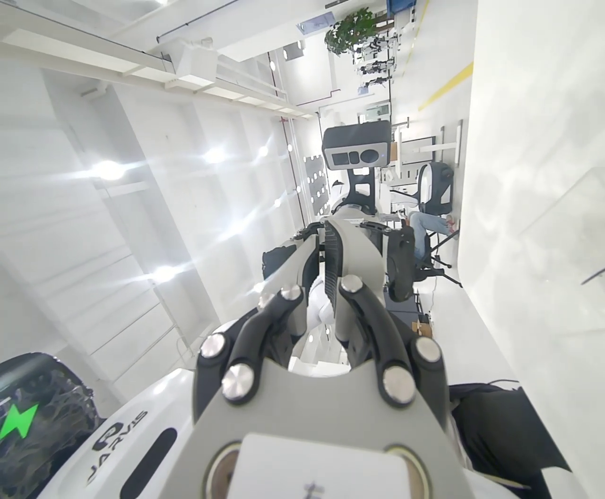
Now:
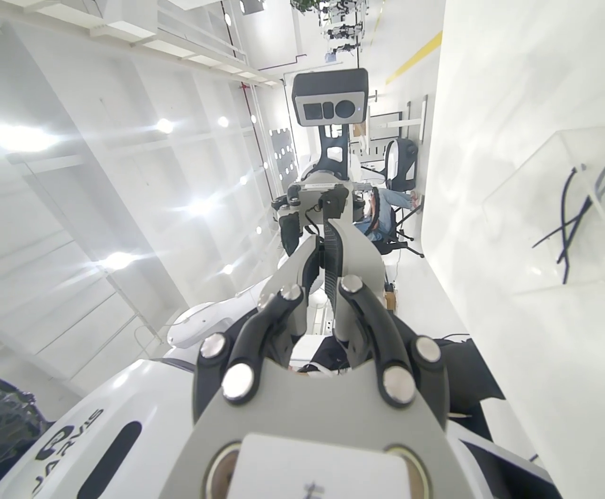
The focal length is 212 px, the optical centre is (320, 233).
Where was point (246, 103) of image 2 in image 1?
[284, 134]
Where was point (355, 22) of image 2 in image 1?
[387, 58]
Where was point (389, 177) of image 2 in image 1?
[422, 201]
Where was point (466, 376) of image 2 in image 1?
[518, 432]
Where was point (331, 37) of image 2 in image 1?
[363, 72]
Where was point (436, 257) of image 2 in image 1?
[476, 290]
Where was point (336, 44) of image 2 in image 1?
[369, 78]
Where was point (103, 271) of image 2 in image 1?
[151, 283]
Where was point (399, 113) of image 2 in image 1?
[432, 138]
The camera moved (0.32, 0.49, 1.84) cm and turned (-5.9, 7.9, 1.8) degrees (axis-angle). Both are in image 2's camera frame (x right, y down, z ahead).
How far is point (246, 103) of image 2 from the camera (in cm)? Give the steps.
Match in image 1: (284, 134)
Lens distortion: small
With the camera's turn undone = (284, 134) rotated by (5.9, -7.9, -1.8) degrees = (246, 103)
Parallax in x = 246 - 246 = 0 px, too small to triangulate
Depth by eye ≈ 577.9 cm
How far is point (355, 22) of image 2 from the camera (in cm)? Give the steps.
Match in image 1: (387, 58)
Lens distortion: small
With the camera's turn undone = (387, 58) rotated by (5.9, -7.9, -1.8) degrees = (355, 23)
Parallax in y = 23 - 22 = 1 px, too small to triangulate
Depth by eye ≈ 482.1 cm
